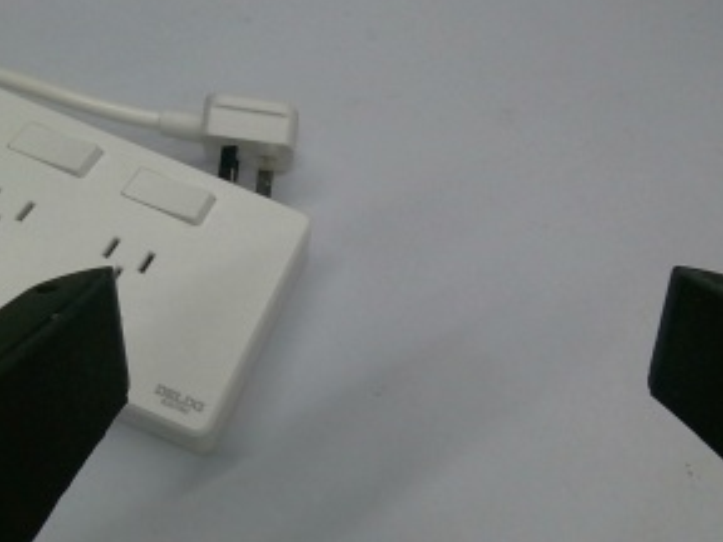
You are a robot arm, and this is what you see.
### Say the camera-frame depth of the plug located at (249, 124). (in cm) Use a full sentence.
The camera is separated from the plug located at (249, 124) by 20.0 centimetres.

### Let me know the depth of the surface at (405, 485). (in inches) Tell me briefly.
The depth of the surface at (405, 485) is 7.0 inches.

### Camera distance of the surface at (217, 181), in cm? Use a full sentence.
From the viewpoint of this photo, the surface at (217, 181) is 19.5 centimetres away.

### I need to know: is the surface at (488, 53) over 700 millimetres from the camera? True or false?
False.

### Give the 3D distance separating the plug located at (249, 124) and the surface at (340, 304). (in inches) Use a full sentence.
The vector from the plug located at (249, 124) to the surface at (340, 304) has a length of 2.9 inches.

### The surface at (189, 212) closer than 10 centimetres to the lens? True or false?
False.

